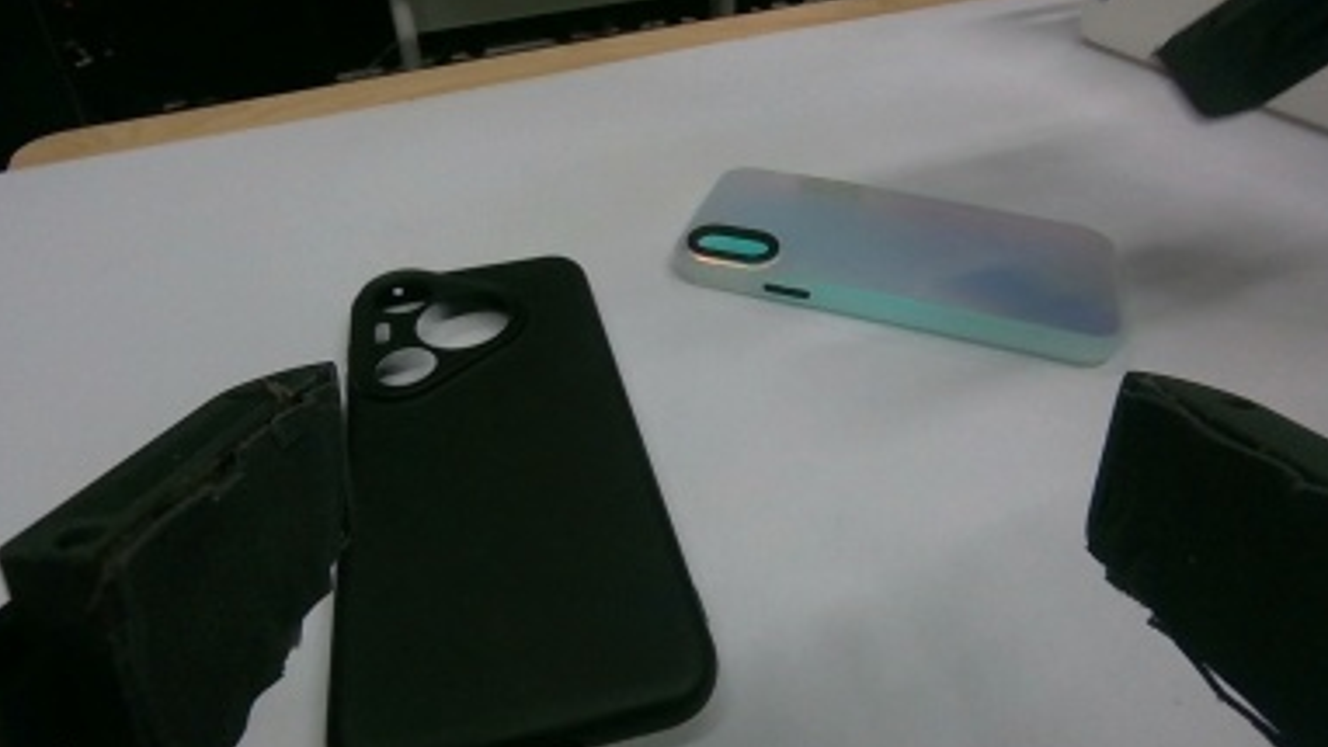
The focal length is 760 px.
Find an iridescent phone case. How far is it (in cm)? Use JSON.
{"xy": [989, 276], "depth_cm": 25.0}
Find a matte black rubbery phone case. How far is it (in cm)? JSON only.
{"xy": [523, 641], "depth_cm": 15.2}
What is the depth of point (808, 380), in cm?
22.6
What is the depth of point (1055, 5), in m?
0.493
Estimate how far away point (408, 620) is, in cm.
15.5
